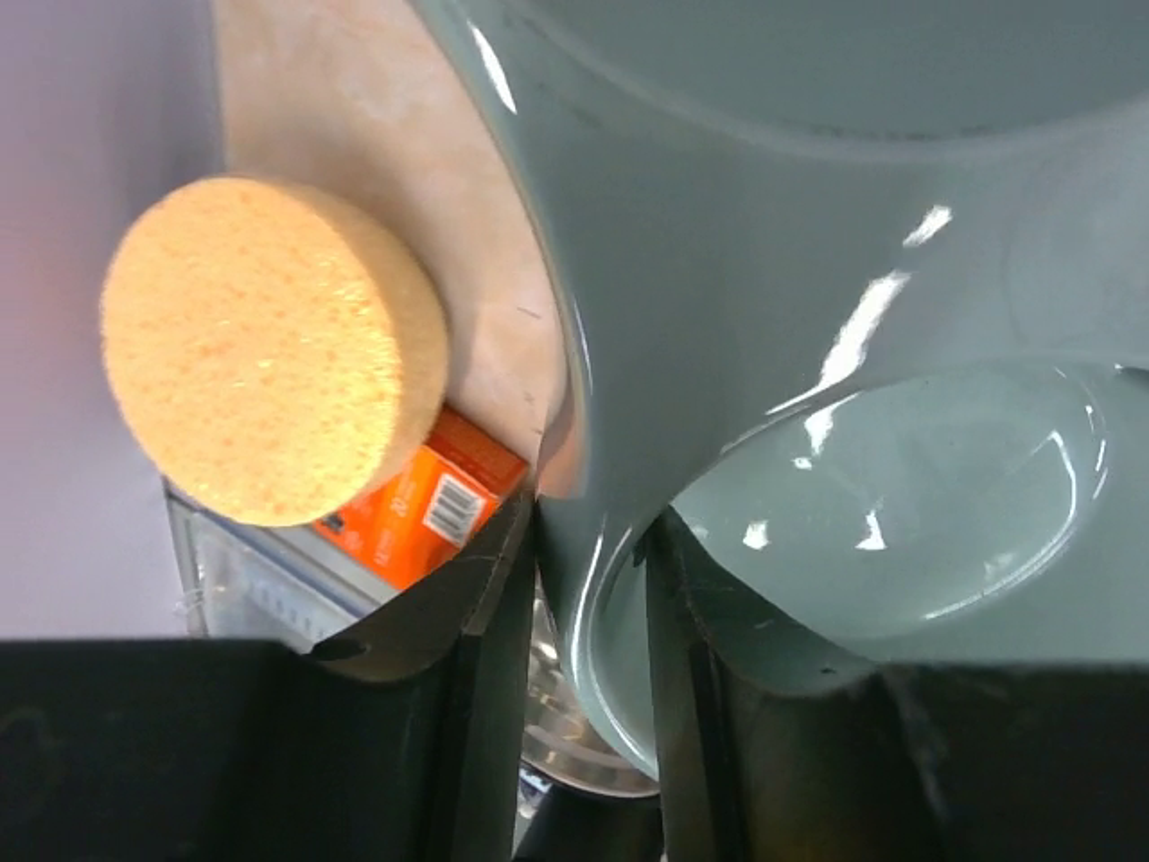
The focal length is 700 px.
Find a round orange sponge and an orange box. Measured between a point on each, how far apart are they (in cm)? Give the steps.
Round orange sponge: pixel (277, 331), depth ≈ 20.9 cm
Orange box: pixel (401, 530), depth ≈ 28.7 cm
Offset in the image plane ≈ 7.2 cm
Depth offset = 28.7 - 20.9 = 7.8 cm
Straight-line distance = √(offset in the image plane² + depth offset²) = √(7.2² + 7.8²) = 10.6 cm
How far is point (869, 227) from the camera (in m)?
0.09
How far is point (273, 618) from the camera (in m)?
0.46
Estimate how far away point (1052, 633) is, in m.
0.17
